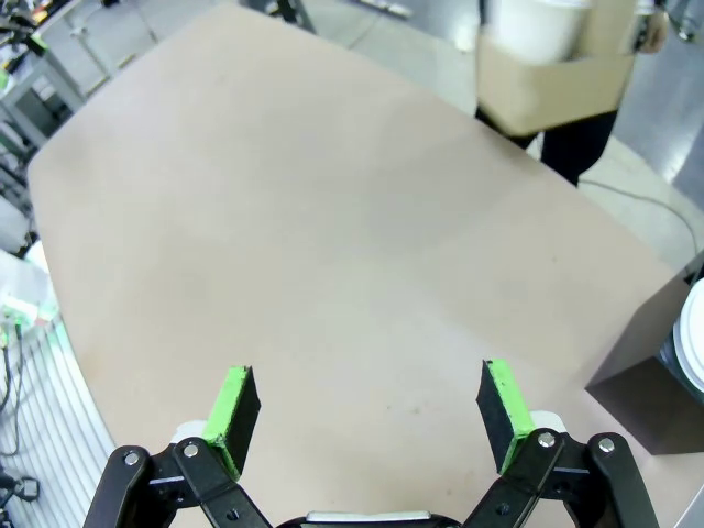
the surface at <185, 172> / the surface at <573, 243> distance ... 517 millimetres
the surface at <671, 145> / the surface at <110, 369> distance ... 2051 millimetres
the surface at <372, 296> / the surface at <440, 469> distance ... 183 millimetres
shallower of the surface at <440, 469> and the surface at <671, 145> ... the surface at <440, 469>
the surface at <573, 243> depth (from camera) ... 389 millimetres
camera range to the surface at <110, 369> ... 432 millimetres
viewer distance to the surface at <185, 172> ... 537 millimetres
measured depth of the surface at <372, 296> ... 408 millimetres
